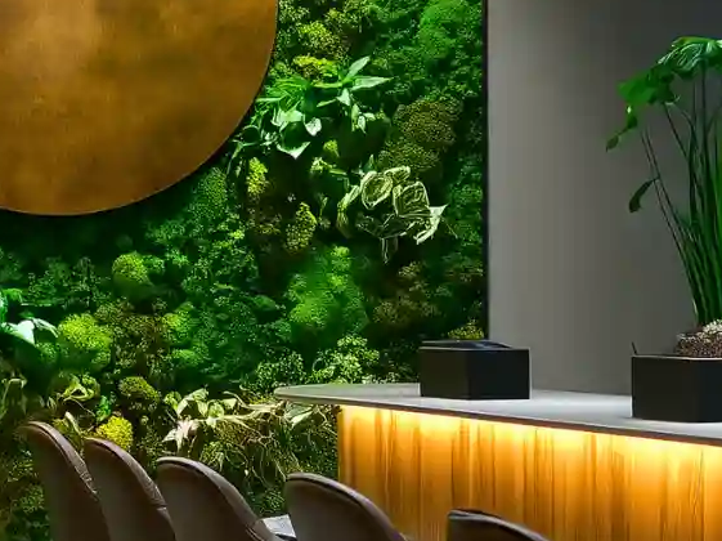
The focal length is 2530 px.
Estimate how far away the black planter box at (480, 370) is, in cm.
501.2
